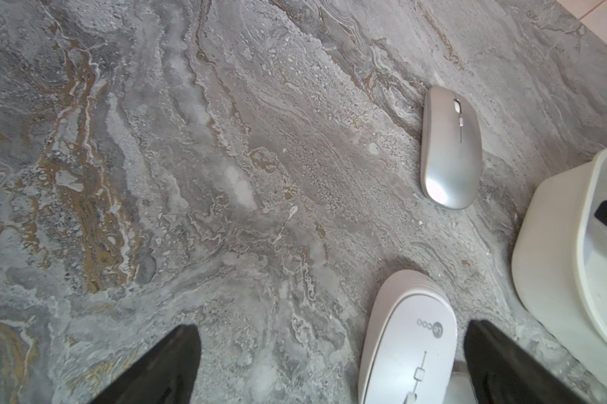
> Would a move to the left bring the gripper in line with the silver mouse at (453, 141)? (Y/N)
N
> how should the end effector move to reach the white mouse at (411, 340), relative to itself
4.9 cm right, then 7.8 cm down, then 5.0 cm forward
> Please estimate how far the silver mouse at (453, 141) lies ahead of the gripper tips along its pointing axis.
16.4 cm
